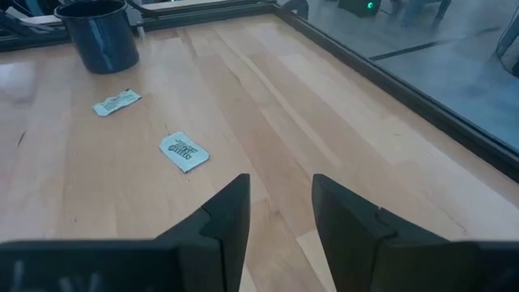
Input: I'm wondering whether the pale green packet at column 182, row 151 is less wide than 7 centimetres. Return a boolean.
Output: true
